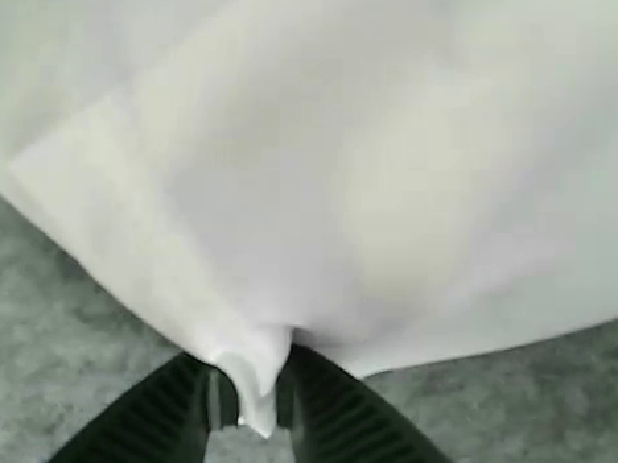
<question>Report the depth value at the spot at [534, 443]. (Unit: centimetres)</question>
<answer>14.5</answer>
<question>Check whether the spot at [75, 451] lies at a greater depth than the spot at [524, 429].</question>
<answer>no</answer>
<question>Checking: how far is the spot at [7, 453] from my camera right now (centimetres)?</question>
<answer>10.9</answer>
<question>Can you tell me whether the spot at [546, 367] or the spot at [44, 408] is closer to the camera?</question>
<answer>spot at [44, 408]</answer>
